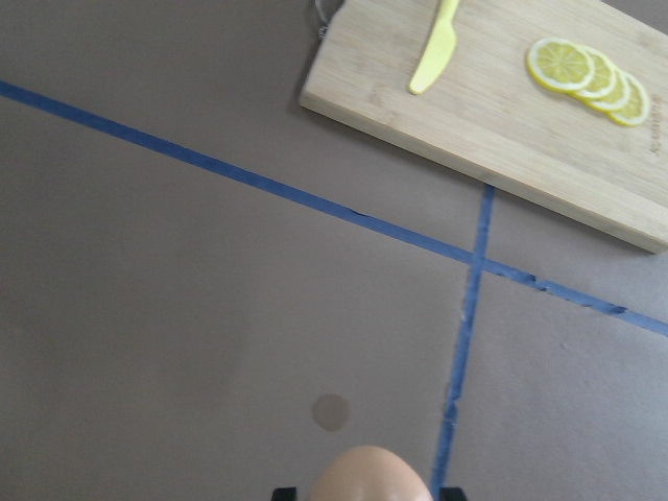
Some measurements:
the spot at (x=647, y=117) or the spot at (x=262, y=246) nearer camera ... The spot at (x=262, y=246).
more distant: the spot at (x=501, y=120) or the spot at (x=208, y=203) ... The spot at (x=501, y=120).
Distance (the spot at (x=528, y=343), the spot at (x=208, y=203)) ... 25 centimeters.
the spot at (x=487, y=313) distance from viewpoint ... 35 centimeters.
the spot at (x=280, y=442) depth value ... 29 centimeters.
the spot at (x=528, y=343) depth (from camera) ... 35 centimeters.
